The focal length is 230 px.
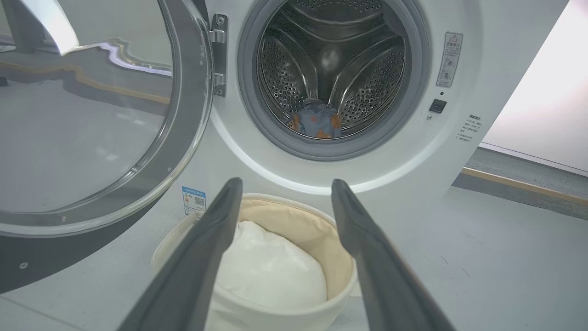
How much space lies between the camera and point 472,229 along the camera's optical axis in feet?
2.933

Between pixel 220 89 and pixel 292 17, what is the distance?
36.9cm

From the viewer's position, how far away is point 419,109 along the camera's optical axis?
407 millimetres

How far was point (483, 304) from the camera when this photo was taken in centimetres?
62.2

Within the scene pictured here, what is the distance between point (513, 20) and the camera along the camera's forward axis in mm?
299

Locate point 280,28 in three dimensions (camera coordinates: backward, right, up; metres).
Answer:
(-0.684, -0.038, 0.401)

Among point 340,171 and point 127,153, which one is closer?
point 127,153

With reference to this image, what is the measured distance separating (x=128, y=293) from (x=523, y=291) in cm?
112.5

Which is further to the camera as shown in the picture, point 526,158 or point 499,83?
point 526,158

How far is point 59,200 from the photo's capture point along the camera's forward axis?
25.0 cm

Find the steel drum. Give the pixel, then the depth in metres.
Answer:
[330,68], 0.735 metres

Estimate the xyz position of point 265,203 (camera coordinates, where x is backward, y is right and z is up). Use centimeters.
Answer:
(-54.5, -6.6, -10.5)

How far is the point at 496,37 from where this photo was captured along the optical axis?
0.314 meters

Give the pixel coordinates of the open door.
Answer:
(91, 138)

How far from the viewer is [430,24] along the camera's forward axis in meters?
0.337

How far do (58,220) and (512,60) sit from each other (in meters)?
0.590

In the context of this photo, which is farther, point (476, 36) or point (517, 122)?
point (517, 122)

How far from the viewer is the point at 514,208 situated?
1.079 metres

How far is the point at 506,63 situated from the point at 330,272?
19.12 inches
